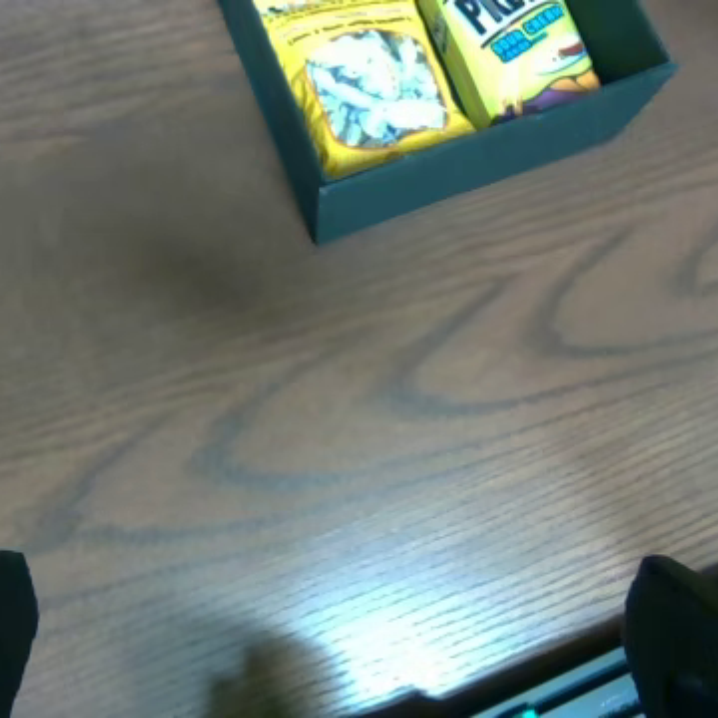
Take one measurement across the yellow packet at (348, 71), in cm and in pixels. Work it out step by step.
Real span ~ 8.8 cm
Opposite edges: (293, 95), (427, 39)
Apparent span = sqrt((427 - 293)**2 + (95 - 39)**2) = 145 px
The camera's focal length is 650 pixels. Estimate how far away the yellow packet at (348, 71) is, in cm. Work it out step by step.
Distance from the camera = focal length * real span / apparent span = 650 * 8.8 / 145 = 39.4 cm
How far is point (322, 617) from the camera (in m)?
0.350
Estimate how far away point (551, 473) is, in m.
0.367
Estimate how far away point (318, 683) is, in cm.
34.4
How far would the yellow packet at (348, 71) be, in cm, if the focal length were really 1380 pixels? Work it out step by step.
Distance from the camera = focal length * real span / apparent span = 1380 * 8.8 / 145 = 83.8 cm
